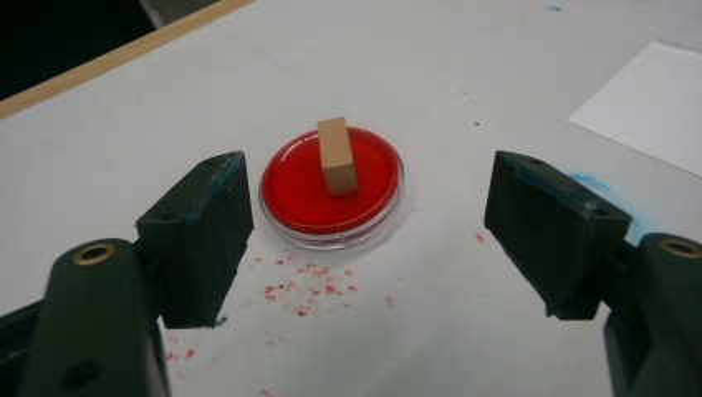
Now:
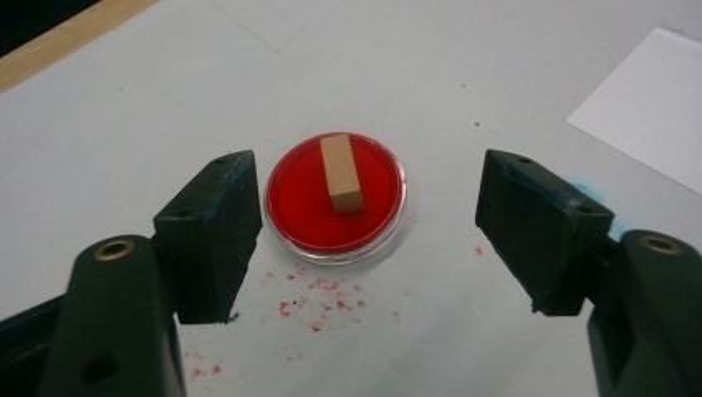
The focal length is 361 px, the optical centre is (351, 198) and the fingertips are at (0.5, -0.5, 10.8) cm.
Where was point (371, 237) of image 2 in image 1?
[365, 218]
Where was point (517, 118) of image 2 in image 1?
[517, 118]
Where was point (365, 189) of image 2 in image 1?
[360, 173]
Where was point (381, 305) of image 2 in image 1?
[373, 290]
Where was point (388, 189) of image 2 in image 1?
[384, 174]
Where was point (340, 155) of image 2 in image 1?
[336, 135]
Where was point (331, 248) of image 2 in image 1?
[324, 228]
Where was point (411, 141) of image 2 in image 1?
[411, 139]
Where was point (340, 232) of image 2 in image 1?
[333, 213]
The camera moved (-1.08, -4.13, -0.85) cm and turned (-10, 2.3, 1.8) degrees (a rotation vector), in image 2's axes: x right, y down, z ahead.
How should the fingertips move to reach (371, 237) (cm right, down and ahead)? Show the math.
Same point in image 1: (365, 218)
Lens distortion: small
With the camera's turn undone = (365, 218) rotated by (10, -2.3, -1.8) degrees = (350, 155)
Disparity in y = 155 - 237 = -82 px
Pixels from centre = 155 - 198 = -43 px
Depth = (focal length * move down - pixels from centre * move ahead) / disparity = (361 * (-4.13) - (-43) * (-0.85)) / (-82) = (-1490.93 - 36.55) / (-82) = -1527.48 / (-82) = 18.6 cm
Right of the camera = (x - centre x) * depth / focal length = (371 - 351) * 18.6 / 361 = 1.0 cm
Down from the camera = (y - centre y) * depth / focal length = (237 - 198) * 18.6 / 361 = 2.0 cm
From the fingertips = (right, down, depth) - fingertips = (1.0, 2.0, 18.6) - (0.5, -0.5, 10.8) = (0.5, 2.5, 7.8) cm
Between the fingers? no
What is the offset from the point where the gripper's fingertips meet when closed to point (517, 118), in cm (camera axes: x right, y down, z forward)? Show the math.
Same point in image 1: (517, 118)
Lens distortion: small
With the camera's turn undone = (517, 118) rotated by (10, -2.3, -1.8) degrees = (505, 45)
Disparity in y = 45 - 118 = -73 px
Pixels from centre = 45 - 198 = -153 px
Depth = (focal length * move down - pixels from centre * move ahead) / disparity = (361 * (-4.13) - (-153) * (-0.85)) / (-73) = (-1490.93 - 130.05) / (-73) = -1620.98 / (-73) = 22.2 cm
Right of the camera = (x - centre x) * depth / focal length = (517 - 351) * 22.2 / 361 = 10.2 cm
Down from the camera = (y - centre y) * depth / focal length = (118 - 198) * 22.2 / 361 = -4.9 cm
From the fingertips = (right, down, depth) - fingertips = (10.2, -4.9, 22.2) - (0.5, -0.5, 10.8) = (9.7, -4.4, 11.4) cm
Between the fingers? no
